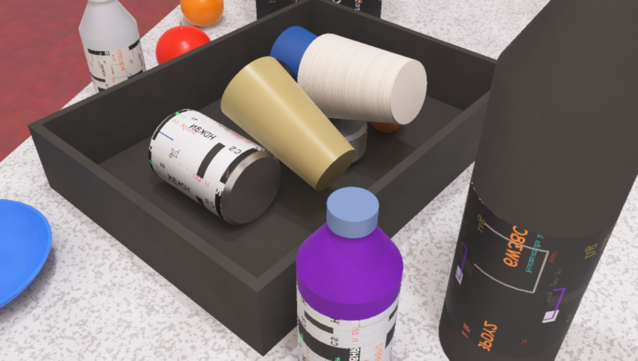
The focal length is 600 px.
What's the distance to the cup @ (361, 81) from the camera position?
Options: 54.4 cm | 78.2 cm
54.4 cm
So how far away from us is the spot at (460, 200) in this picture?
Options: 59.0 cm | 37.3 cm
59.0 cm
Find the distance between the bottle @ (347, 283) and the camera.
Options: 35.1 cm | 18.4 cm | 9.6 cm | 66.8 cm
35.1 cm
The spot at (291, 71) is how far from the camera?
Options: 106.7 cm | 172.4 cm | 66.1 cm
66.1 cm
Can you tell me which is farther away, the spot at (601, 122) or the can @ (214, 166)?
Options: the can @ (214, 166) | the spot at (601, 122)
the can @ (214, 166)
